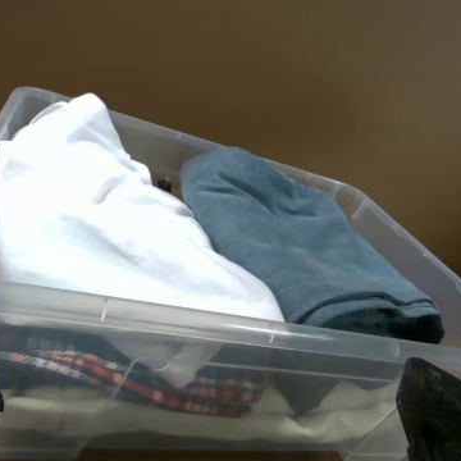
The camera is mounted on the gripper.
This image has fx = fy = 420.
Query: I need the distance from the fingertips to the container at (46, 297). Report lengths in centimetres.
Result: 9.6
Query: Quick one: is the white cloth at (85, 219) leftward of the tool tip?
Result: yes
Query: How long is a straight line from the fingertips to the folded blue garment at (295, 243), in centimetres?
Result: 25.6
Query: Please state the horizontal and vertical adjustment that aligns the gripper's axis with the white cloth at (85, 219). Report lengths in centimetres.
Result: 6.6 left, then 2.5 down
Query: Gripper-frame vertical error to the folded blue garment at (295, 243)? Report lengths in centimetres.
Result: 8.7 down
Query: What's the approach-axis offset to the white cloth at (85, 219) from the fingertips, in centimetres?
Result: 14.1
